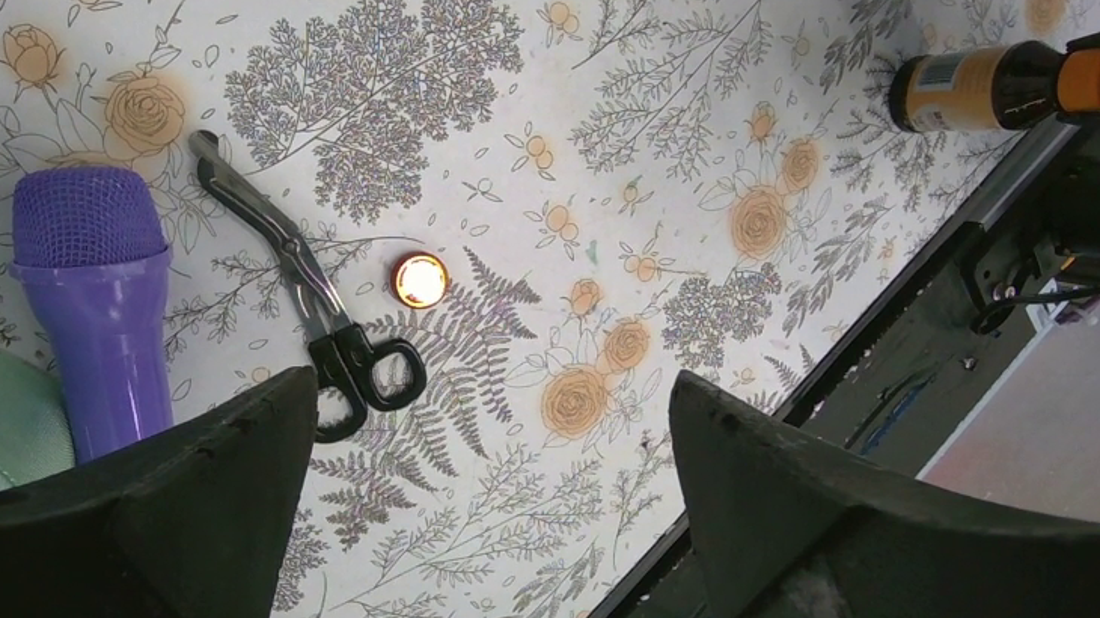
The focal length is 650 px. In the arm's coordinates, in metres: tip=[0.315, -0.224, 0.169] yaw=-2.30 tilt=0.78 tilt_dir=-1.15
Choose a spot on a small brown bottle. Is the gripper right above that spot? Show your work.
Small brown bottle: at (989, 89)
Where the gripper would land: (362, 285)
Error right in the image ≈ 0.319 m
Error up in the image ≈ 0.096 m
Image right, in the arm's axes = (cos(yaw), sin(yaw)) = (cos(-2.30), sin(-2.30)) = (-0.666, -0.746)
Image up, in the arm's axes = (-sin(yaw), cos(yaw)) = (0.746, -0.666)
Move = error right * image right + error up * image up = 0.319 * (-0.666, -0.746) + 0.096 * (0.746, -0.666) = (-0.141, -0.302) m
Goal = tip + move = (0.315, -0.224) + (-0.141, -0.302) = (0.174, -0.526) m
Length of the move = sqrt((-0.141)^2 + (-0.302)^2) = 0.333 m
Lined up (within 0.02 m)? 0.333 >= 0.02, so no
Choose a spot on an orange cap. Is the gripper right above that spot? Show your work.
Orange cap: at (1094, 76)
Where the gripper would land: (362, 285)
Error right in the image ≈ 0.324 m
Error up in the image ≈ 0.096 m
Image right, in the arm's axes = (cos(yaw), sin(yaw)) = (cos(-2.30), sin(-2.30)) = (-0.666, -0.746)
Image up, in the arm's axes = (-sin(yaw), cos(yaw)) = (0.746, -0.666)
Move = error right * image right + error up * image up = 0.324 * (-0.666, -0.746) + 0.096 * (0.746, -0.666) = (-0.144, -0.306) m
Goal = tip + move = (0.315, -0.224) + (-0.144, -0.306) = (0.171, -0.530) m
Length of the move = sqrt((-0.144)^2 + (-0.306)^2) = 0.338 m
Lined up (within 0.02 m)? 0.338 >= 0.02, so no
